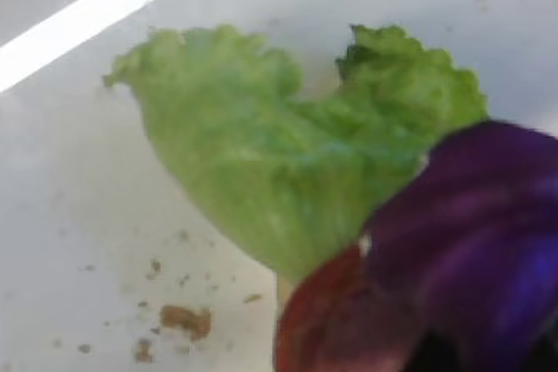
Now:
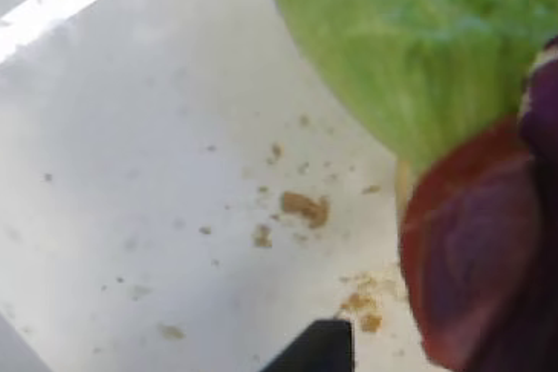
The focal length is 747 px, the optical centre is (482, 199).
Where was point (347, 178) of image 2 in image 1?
[229, 288]
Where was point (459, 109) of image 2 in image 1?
[326, 226]
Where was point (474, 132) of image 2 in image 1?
[342, 246]
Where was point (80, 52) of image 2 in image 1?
out of view
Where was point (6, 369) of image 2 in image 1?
out of view
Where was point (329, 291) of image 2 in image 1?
out of view
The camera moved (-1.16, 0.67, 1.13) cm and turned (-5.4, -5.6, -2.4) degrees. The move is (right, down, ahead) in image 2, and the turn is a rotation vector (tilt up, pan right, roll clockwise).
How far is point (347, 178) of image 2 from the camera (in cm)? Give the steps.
Same point in image 1: (229, 288)
Lens distortion: small
Corrected for the turn = (229, 288) rotated by (5.4, 5.6, 2.4) degrees = (307, 207)
Parallax in x = 307 - 347 = -40 px
Pixels from centre = 307 - 482 = -175 px
Depth = (focal length · move right - pixels from centre · move ahead) / parallax = (747 · (-1.16) - (-175) · 1.13) / (-40) = (-866.52 - (-197.75)) / (-40) = -668.77 / (-40) = 16.7 cm
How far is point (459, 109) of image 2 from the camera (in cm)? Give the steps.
Same point in image 1: (326, 226)
Lens distortion: small
Corrected for the turn = (326, 226) rotated by (5.4, 5.6, 2.4) degrees = (401, 151)
Parallax in x = 401 - 459 = -58 px
Pixels from centre = 401 - 482 = -81 px
Depth = (focal length · move right - pixels from centre · move ahead) / parallax = (747 · (-1.16) - (-81) · 1.13) / (-58) = (-866.52 - (-91.53)) / (-58) = -774.99 / (-58) = 13.4 cm
